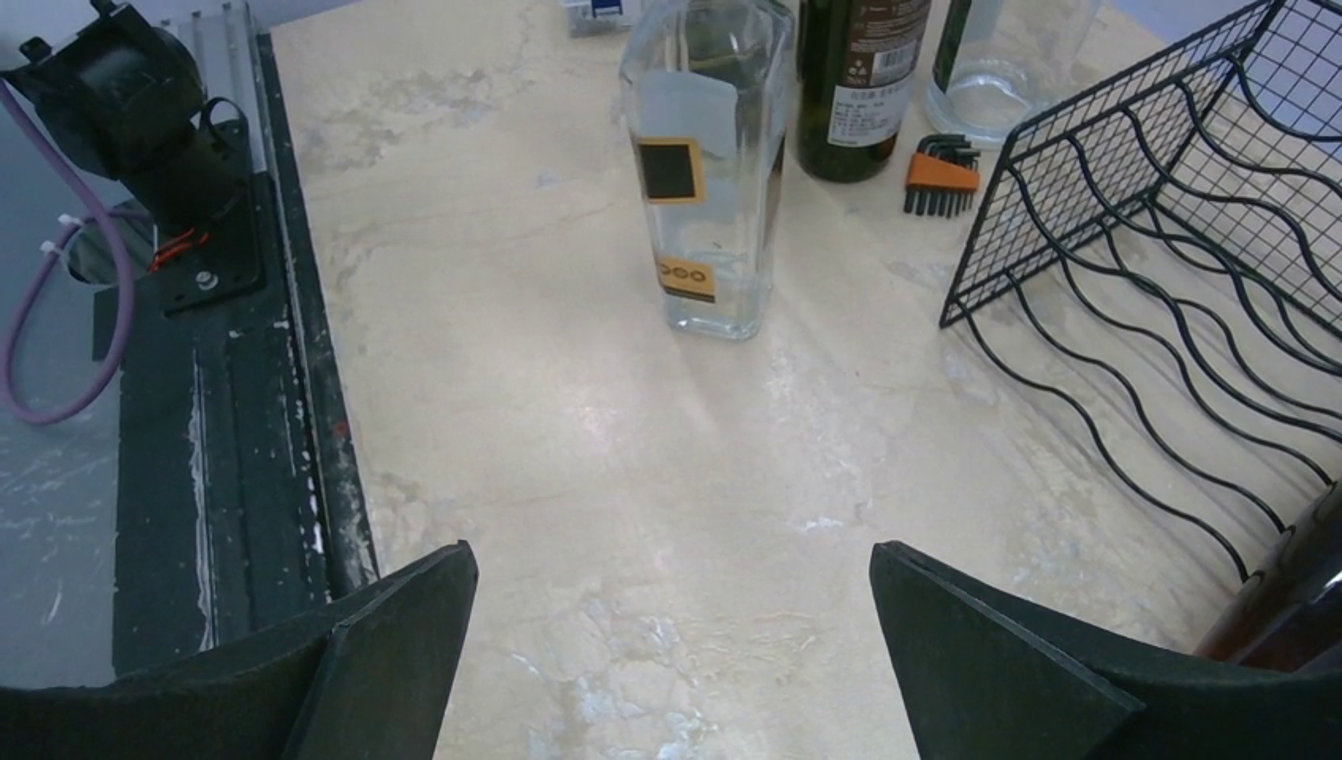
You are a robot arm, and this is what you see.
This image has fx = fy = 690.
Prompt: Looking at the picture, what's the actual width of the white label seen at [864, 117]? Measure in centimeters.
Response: 5.1 cm.

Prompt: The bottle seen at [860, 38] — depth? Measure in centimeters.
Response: 40.9 cm.

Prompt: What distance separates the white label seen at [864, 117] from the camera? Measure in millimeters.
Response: 454 mm.

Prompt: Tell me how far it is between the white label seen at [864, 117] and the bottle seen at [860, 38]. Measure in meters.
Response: 0.056 m.

